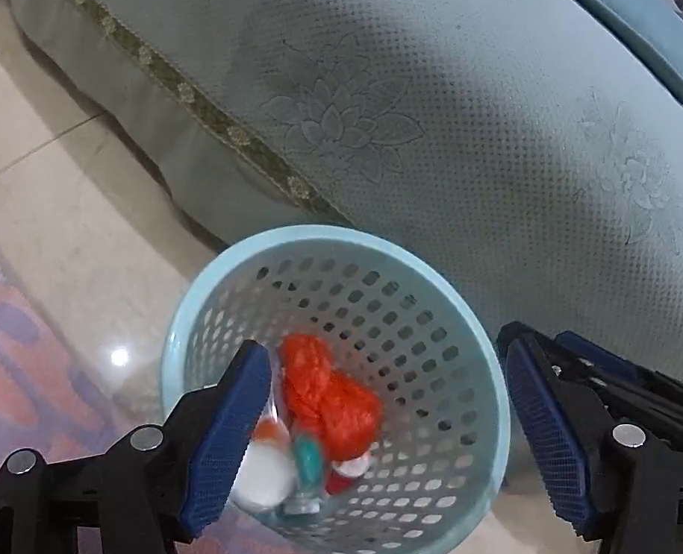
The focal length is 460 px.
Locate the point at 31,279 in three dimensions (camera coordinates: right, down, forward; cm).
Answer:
(-38.0, 1.2, 47.2)

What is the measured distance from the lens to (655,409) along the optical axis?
0.398ft

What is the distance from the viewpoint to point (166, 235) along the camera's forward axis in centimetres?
57.6

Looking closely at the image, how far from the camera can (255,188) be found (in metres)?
0.486

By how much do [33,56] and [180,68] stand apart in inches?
16.91

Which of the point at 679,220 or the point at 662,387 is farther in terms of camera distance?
the point at 679,220

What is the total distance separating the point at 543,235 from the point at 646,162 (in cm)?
13.0

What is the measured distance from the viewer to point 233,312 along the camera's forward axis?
37.5 cm

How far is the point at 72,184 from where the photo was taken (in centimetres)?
54.9

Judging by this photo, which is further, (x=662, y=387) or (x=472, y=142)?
(x=472, y=142)

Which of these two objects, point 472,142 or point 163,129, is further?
point 163,129

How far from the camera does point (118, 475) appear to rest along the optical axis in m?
0.069

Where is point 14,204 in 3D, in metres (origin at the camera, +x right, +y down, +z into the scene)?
(-0.440, -0.082, 0.497)

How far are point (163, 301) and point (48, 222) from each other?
0.192 meters

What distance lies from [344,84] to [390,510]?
37.2 centimetres

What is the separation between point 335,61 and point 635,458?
1.156ft

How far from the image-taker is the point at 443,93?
319 mm

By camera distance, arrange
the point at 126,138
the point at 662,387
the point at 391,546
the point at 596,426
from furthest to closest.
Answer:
the point at 126,138, the point at 391,546, the point at 662,387, the point at 596,426

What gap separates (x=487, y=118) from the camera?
0.316 metres

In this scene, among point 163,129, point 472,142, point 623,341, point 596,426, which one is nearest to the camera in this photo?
point 596,426

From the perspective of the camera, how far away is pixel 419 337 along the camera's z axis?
42.9cm

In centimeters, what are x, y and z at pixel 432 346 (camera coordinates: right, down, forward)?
(8.4, 6.6, 42.2)

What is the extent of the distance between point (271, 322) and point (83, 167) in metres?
0.372
